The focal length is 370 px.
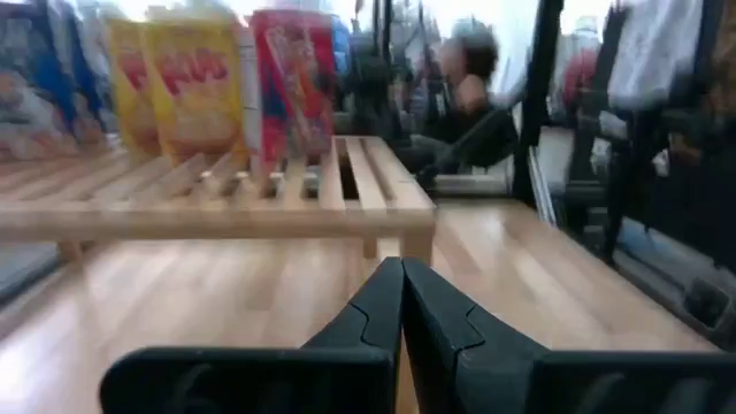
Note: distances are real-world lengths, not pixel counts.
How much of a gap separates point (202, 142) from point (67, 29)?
13.6 centimetres

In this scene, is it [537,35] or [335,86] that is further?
[537,35]

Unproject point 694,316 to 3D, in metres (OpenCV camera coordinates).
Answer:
(0.340, 0.112, 0.388)

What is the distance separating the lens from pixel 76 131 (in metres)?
0.31

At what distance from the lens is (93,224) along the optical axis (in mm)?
206

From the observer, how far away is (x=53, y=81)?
28.9 centimetres

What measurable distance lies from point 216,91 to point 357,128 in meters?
0.26

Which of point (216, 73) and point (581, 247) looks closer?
point (216, 73)

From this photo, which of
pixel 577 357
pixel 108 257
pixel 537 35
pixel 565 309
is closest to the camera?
pixel 577 357

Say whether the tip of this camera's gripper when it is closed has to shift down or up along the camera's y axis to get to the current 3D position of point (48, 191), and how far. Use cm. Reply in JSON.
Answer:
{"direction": "up", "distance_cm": 3.1}

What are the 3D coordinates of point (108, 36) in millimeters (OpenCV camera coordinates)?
(-237, -158, 334)

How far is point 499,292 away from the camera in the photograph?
17.94 inches

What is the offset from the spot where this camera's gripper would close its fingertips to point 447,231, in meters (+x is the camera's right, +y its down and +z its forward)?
(0.119, 0.017, 0.515)

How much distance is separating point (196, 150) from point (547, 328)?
0.39 metres

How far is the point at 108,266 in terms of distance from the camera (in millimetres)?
478

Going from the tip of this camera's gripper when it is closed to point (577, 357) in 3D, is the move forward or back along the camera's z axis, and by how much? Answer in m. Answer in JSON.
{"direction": "back", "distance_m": 0.074}

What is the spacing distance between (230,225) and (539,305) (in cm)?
36.7

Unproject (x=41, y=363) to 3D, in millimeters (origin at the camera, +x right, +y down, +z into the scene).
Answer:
(-285, 133, 320)

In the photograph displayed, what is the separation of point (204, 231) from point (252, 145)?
0.14m

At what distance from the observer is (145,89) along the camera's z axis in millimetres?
347

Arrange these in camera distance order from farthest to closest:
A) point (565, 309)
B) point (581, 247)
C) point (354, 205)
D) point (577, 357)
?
point (581, 247) → point (565, 309) → point (354, 205) → point (577, 357)

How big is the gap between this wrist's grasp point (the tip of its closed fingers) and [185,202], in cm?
16.7

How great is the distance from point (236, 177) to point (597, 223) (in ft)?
2.61

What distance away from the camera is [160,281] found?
1.480 ft

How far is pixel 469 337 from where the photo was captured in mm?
61

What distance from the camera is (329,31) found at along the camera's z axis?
0.31 m

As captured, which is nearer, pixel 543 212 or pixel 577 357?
pixel 577 357
